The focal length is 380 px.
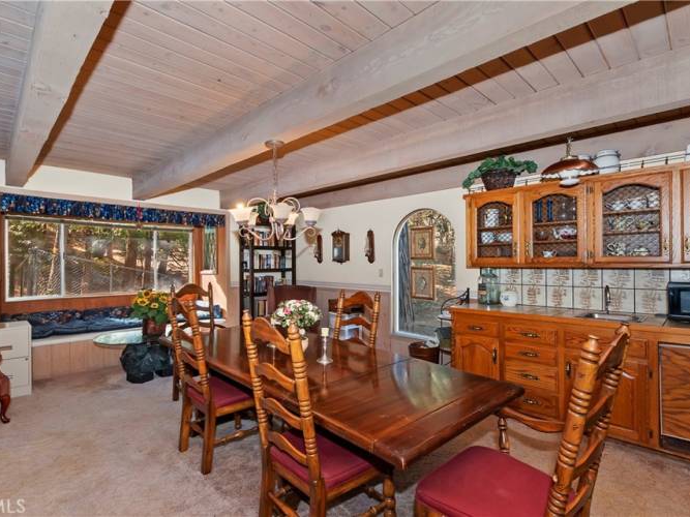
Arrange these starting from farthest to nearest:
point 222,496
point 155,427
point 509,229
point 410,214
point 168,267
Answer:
point 168,267
point 410,214
point 509,229
point 155,427
point 222,496

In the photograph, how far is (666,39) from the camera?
1893 millimetres

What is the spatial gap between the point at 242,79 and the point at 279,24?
0.55 m

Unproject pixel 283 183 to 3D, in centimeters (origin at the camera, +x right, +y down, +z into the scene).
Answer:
(-72, -87, 436)

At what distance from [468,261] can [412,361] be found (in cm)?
164

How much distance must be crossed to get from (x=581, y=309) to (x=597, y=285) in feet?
0.74

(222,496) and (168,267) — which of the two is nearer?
(222,496)

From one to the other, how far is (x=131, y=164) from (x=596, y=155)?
168 inches

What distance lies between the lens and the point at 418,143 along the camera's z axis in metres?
3.06

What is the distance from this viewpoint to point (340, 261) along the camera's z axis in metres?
5.16

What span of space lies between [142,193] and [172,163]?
93 centimetres

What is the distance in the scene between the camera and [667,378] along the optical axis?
2476 millimetres

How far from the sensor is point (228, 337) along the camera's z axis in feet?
9.54

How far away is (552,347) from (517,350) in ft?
0.81

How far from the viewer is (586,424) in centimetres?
118

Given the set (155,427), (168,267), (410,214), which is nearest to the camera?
(155,427)

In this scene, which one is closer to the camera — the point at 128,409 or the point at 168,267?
the point at 128,409

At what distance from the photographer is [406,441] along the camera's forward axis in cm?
128

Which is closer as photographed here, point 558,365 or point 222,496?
point 222,496

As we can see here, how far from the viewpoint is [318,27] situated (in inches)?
66.9

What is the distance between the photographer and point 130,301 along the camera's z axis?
515cm

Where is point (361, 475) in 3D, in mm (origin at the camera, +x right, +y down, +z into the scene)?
(66, 910, 1592)

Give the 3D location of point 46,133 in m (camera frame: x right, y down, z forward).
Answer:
(-1.91, -0.79, 2.31)
